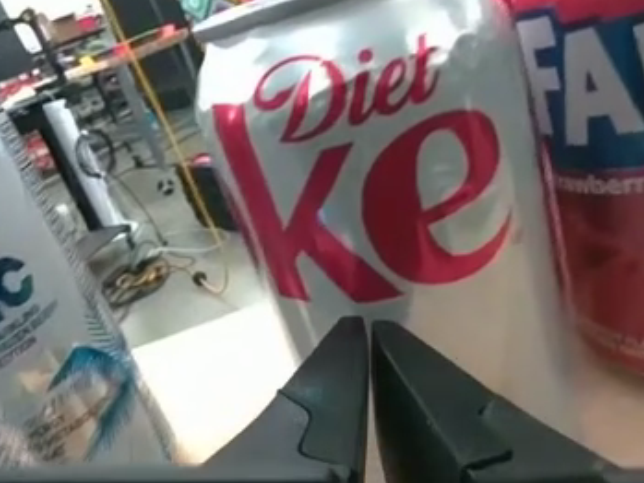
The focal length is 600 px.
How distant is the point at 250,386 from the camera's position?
0.719 feet

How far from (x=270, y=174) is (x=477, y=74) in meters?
0.038

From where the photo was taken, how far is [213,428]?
203 millimetres

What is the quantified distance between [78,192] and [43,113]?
0.451 metres

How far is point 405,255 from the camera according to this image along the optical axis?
0.347ft

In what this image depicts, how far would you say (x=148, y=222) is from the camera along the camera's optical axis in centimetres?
373.7

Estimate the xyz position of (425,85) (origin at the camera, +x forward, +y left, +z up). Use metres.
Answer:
(0.094, -0.016, 0.025)

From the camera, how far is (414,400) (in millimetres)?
75

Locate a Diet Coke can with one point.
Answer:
[373, 179]

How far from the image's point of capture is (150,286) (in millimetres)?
2923

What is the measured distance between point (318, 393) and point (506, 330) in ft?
0.179

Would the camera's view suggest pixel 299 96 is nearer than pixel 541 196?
Yes

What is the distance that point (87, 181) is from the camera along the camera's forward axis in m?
3.242

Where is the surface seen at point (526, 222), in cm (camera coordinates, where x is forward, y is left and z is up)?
(11.4, -3.9, 0.4)

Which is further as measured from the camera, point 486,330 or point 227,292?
point 227,292

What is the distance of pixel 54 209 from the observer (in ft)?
0.527

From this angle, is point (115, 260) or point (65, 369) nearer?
point (65, 369)

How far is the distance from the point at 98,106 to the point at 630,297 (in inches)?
155.64
